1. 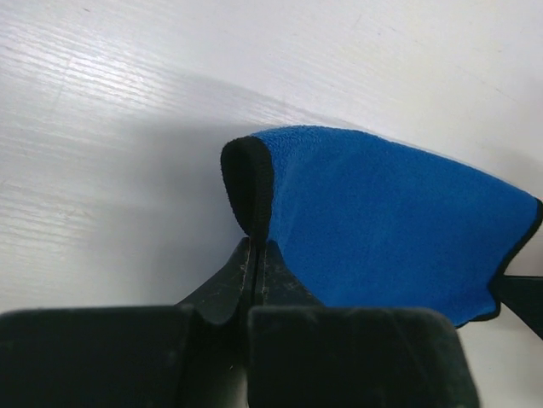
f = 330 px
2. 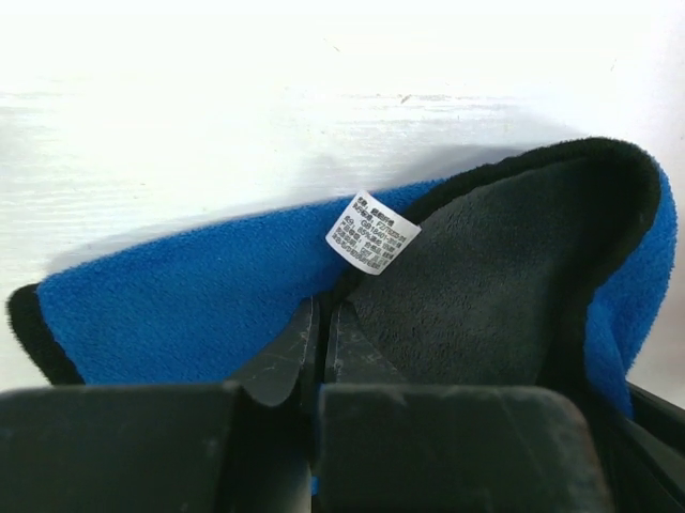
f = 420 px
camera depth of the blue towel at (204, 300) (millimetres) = 143
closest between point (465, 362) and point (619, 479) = point (619, 479)
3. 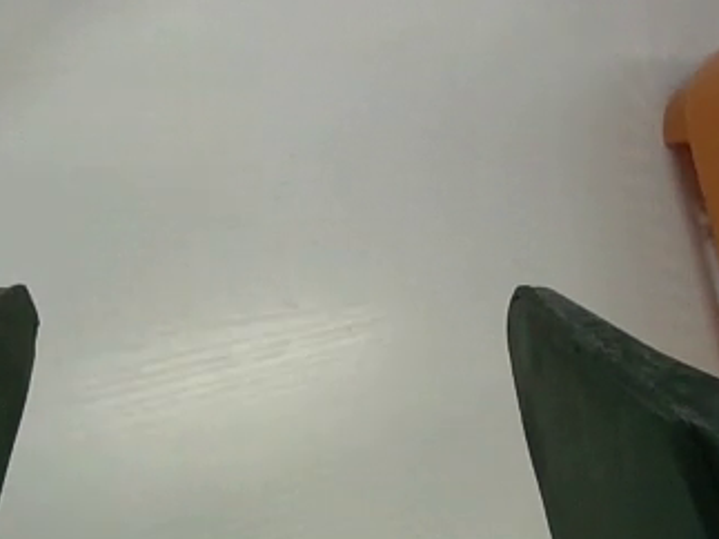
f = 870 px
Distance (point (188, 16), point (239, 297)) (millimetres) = 142
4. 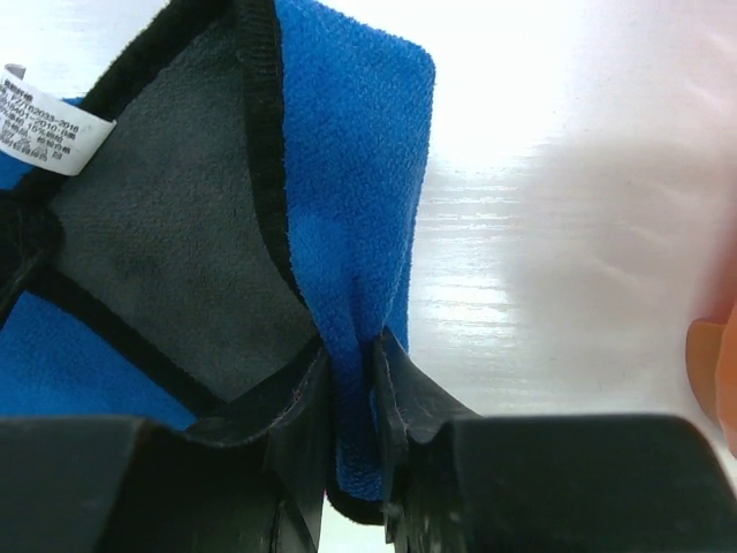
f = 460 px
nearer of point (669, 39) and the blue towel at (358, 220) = blue towel at (358, 220)
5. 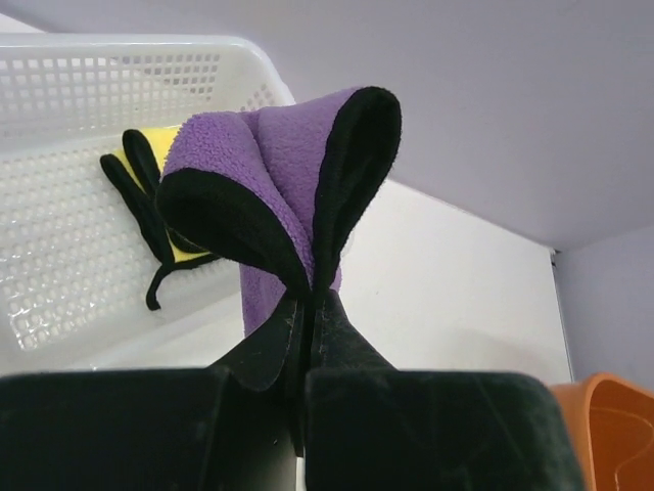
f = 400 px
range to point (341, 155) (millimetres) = 120
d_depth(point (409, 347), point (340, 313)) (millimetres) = 437
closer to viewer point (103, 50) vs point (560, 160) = point (103, 50)
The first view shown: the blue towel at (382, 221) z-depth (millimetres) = 225
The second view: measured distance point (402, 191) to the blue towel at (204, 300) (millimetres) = 78
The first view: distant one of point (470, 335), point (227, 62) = point (470, 335)
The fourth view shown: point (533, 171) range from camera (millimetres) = 165
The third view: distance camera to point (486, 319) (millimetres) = 453
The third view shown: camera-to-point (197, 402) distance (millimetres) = 366
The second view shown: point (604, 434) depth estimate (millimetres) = 142
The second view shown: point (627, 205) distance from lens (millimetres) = 148
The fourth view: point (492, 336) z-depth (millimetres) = 180
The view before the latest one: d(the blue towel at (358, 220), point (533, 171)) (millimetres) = 81
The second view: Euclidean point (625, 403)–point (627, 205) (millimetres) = 71
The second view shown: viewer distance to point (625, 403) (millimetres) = 148
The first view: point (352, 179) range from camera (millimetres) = 208
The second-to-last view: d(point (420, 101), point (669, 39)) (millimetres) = 103
